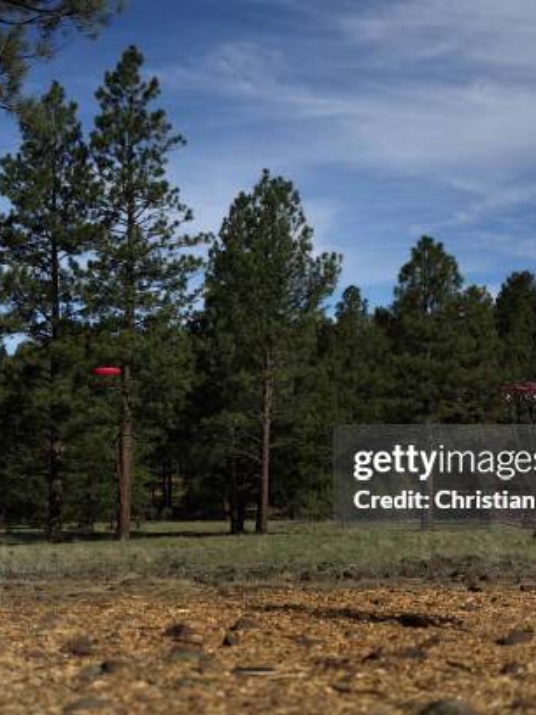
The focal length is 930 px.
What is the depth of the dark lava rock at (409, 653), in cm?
743.6
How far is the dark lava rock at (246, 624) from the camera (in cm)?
890.6
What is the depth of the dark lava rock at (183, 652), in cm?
757.2
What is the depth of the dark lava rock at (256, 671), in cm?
694.5
